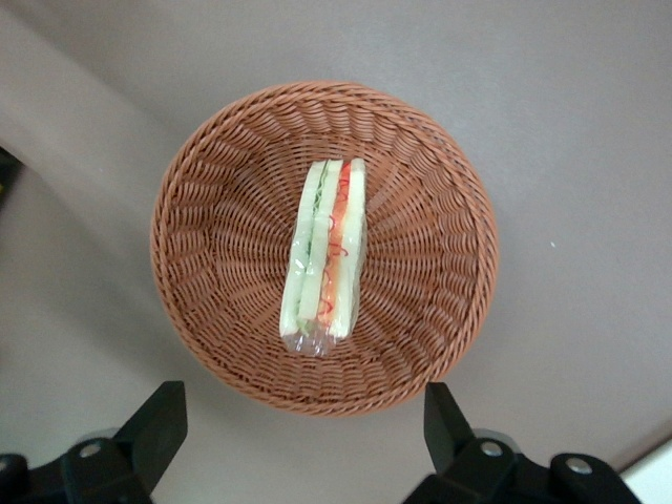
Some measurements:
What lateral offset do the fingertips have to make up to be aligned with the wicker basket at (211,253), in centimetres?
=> left 10.9
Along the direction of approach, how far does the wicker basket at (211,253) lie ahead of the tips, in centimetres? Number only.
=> 23.6
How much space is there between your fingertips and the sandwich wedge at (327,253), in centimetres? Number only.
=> 14.1
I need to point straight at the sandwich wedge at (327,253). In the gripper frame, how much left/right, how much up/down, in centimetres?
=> right 0.4; up 3.3
